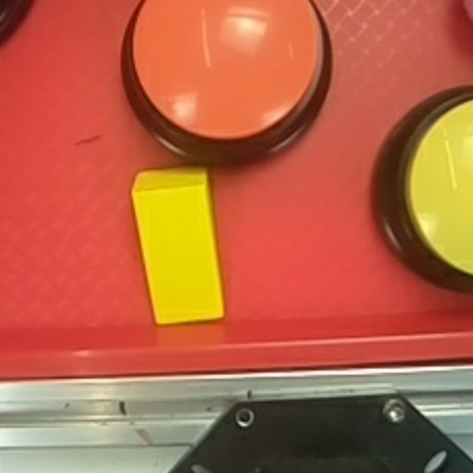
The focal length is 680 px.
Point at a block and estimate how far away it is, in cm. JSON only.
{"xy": [179, 244], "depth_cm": 27.2}
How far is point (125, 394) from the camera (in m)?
0.28
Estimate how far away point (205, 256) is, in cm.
27.4
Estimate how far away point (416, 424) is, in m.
0.27
